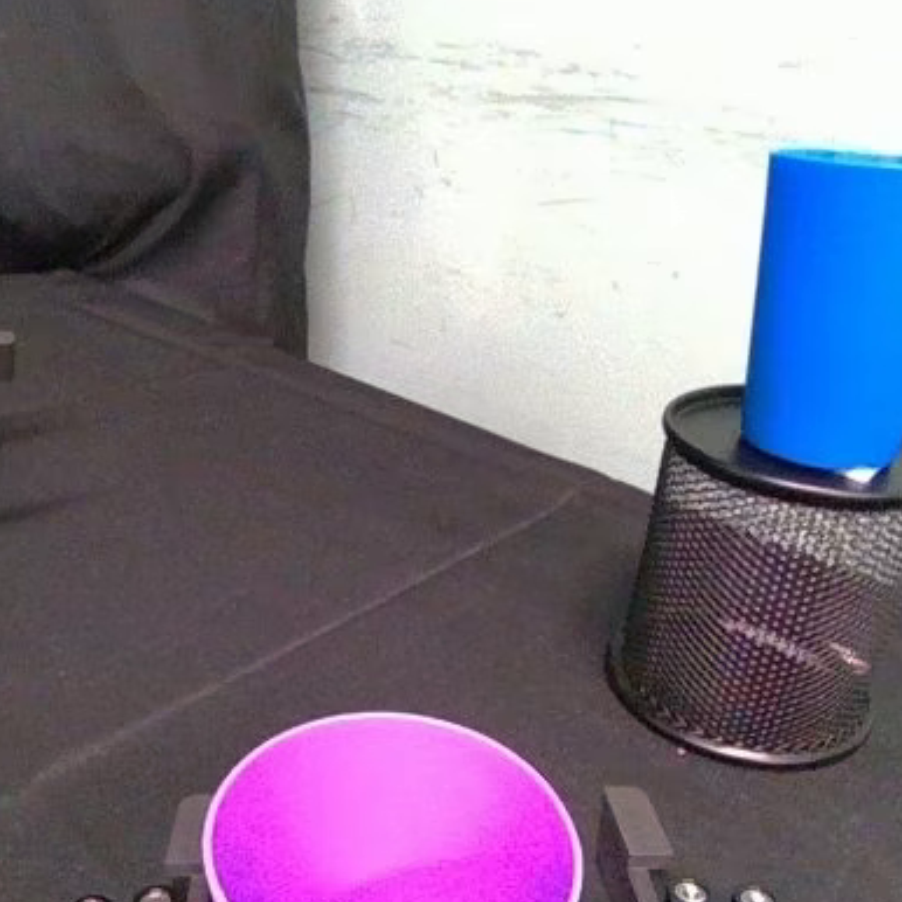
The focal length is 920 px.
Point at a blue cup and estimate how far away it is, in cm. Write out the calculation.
Pixel: (879, 244)
Edges: (866, 469), (900, 158)
Span in pixels = √((900 − 866)² + (469 − 158)²) = 313 px
True span ≈ 8.4 cm
Depth = focal length × true span / span in pixels = 920 × 8.4 / 313 = 24.7 cm
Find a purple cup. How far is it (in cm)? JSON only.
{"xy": [391, 861], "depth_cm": 17.2}
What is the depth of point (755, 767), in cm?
29.2
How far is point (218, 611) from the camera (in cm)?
36.1
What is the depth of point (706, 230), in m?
0.672
